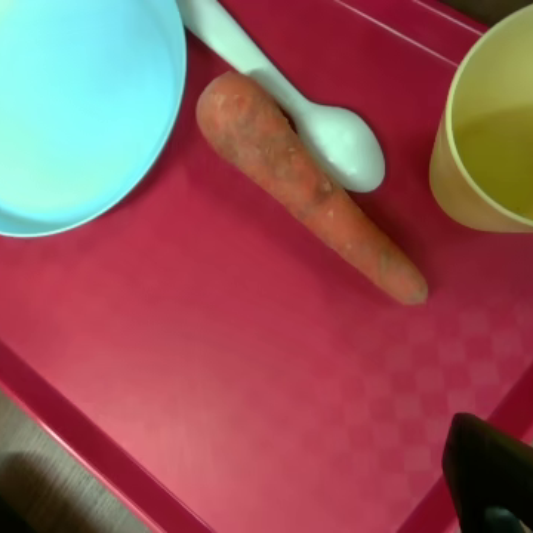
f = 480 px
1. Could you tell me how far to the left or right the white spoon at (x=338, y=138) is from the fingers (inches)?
right: 2.4
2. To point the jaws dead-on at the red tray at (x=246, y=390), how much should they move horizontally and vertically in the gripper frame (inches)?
right: 0.7, down: 3.9
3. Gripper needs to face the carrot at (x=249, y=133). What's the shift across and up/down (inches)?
right: 0.7, up: 1.2
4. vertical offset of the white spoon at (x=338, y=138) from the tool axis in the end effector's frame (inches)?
up: 1.0
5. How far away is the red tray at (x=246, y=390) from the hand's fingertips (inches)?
6.6
